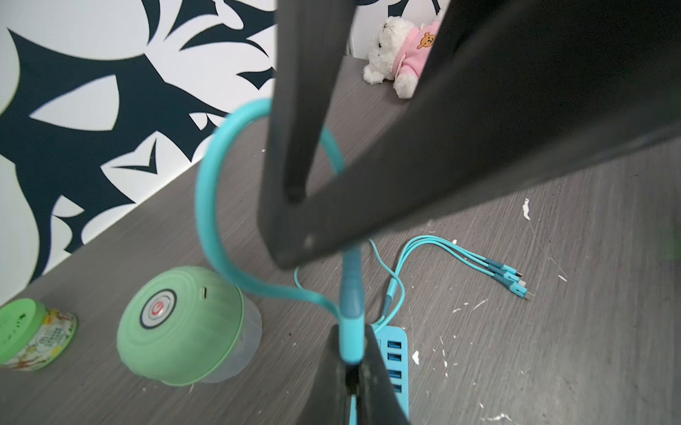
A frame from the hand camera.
> More than 5 centimetres between the camera and the spot at pixel (342, 364)?
[a] No
[b] Yes
b
> Camera distance of the spot at pixel (157, 342)?
[a] 9.1 centimetres
[b] 17.8 centimetres
b
> Along the viewing direction, how far away is the spot at pixel (482, 296)?
[a] 2.7 centimetres
[b] 26.8 centimetres
[c] 12.4 centimetres
[d] 5.8 centimetres
b
> Is it more than 50 centimetres from the camera to the spot at pixel (572, 385)?
[a] Yes
[b] No
b
